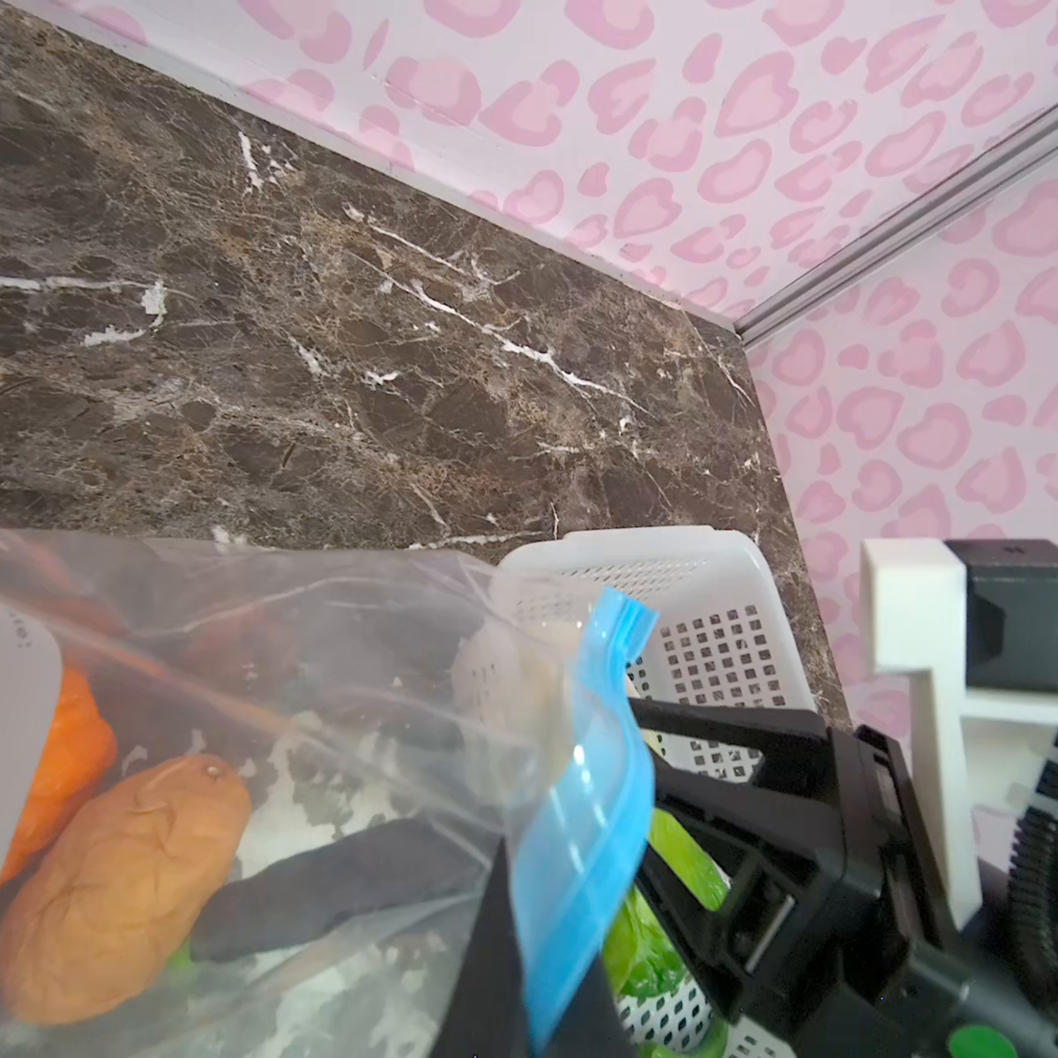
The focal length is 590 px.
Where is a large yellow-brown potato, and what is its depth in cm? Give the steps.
Pixel: (100, 916)
Edges: (55, 843), (185, 937)
Apparent size = sqrt((185 - 55)**2 + (937 - 843)**2) = 160 px
Physical size ~ 5.0 cm
Depth = focal length * physical size / apparent size = 590 * 5.0 / 160 = 18.4 cm
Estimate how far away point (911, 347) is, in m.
0.708
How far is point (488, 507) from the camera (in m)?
0.429
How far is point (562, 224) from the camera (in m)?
0.606
